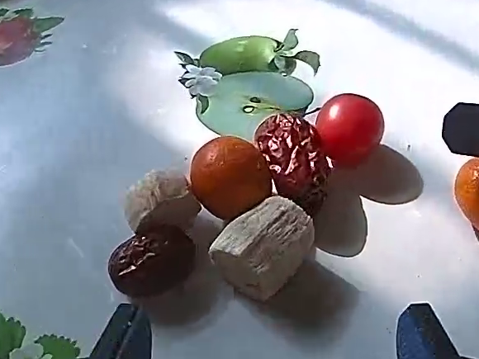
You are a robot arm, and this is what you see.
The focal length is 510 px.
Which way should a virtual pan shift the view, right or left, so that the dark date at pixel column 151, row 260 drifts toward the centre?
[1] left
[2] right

[1]

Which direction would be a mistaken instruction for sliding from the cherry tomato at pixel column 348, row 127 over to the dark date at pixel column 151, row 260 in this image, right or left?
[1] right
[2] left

[1]

